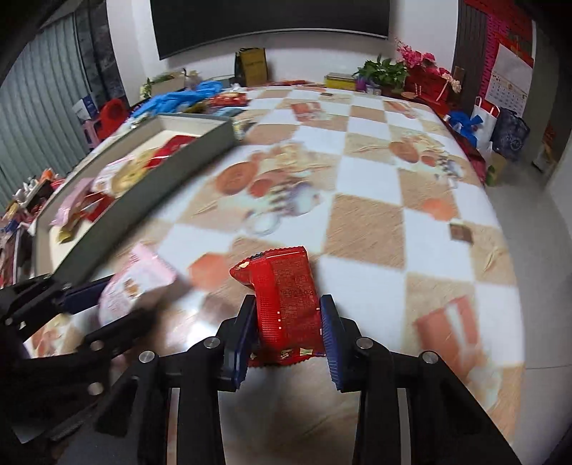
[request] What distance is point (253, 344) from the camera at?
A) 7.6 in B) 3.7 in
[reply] B
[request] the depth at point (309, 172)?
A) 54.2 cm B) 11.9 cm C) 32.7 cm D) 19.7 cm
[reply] D
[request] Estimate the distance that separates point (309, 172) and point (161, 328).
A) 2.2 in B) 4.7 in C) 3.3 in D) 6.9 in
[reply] D
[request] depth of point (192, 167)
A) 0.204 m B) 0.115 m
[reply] A
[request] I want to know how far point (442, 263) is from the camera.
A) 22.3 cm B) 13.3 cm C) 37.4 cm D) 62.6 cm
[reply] B
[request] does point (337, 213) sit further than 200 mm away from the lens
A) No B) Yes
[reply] A
